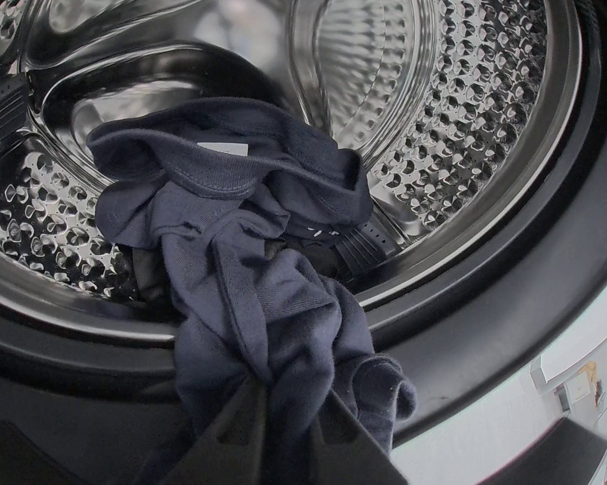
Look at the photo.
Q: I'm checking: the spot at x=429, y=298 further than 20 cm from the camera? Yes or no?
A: No
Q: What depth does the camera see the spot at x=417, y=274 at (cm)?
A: 11.6
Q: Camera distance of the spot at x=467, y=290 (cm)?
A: 10.0
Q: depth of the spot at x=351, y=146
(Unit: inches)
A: 11.1
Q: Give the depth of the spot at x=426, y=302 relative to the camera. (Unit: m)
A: 0.102
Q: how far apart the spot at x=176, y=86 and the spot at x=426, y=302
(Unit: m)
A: 0.270
